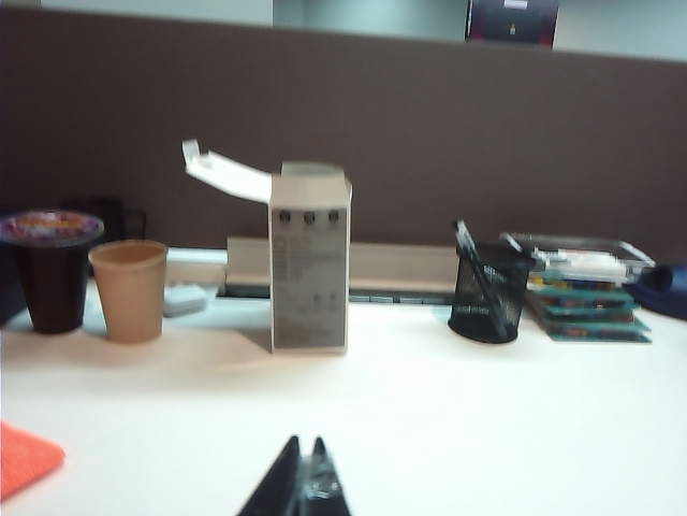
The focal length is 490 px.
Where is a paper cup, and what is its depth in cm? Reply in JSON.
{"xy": [127, 266], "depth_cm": 47.4}
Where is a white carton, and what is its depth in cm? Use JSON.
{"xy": [306, 199], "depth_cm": 45.6}
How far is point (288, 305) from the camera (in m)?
0.493
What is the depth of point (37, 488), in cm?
32.5
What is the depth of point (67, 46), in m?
0.642
